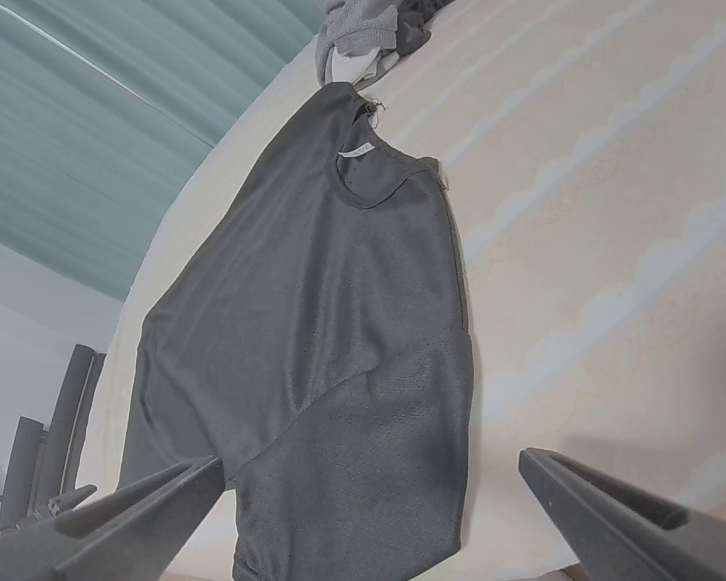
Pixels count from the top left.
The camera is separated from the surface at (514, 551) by 9.8 cm.
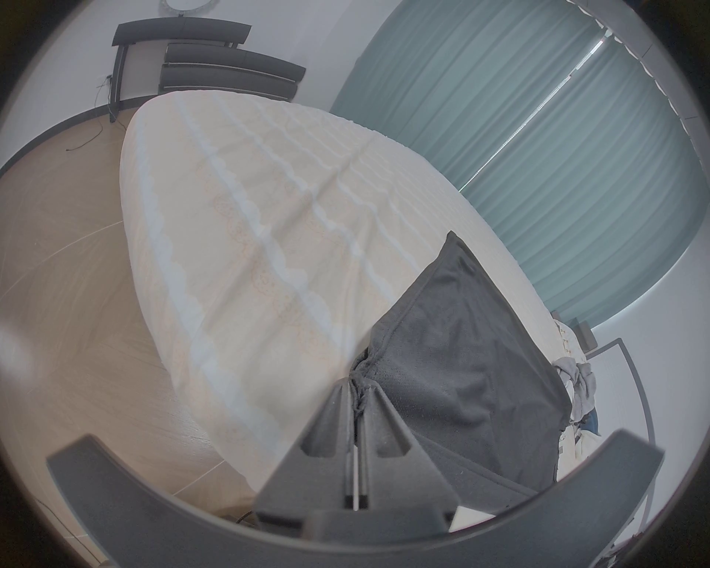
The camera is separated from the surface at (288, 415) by 9.3 cm.
